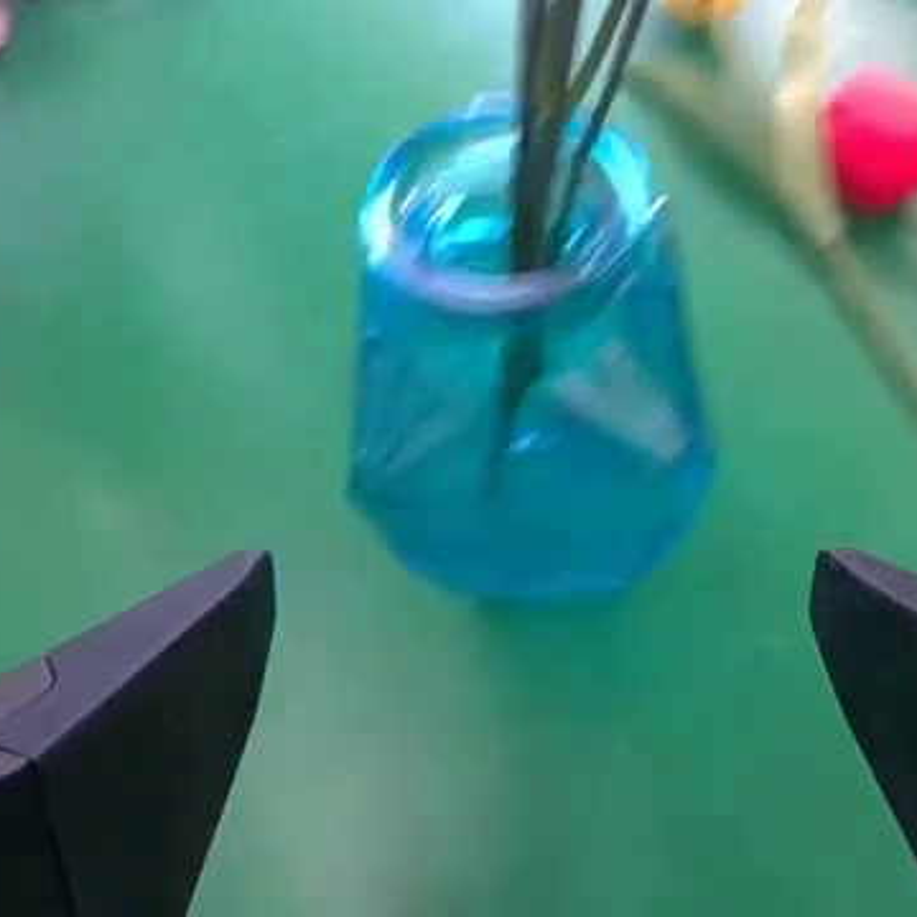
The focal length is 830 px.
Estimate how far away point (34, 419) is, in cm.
28.4
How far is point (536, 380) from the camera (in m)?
0.139
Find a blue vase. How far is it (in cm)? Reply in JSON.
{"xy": [531, 436], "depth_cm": 14.9}
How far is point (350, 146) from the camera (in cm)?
33.3
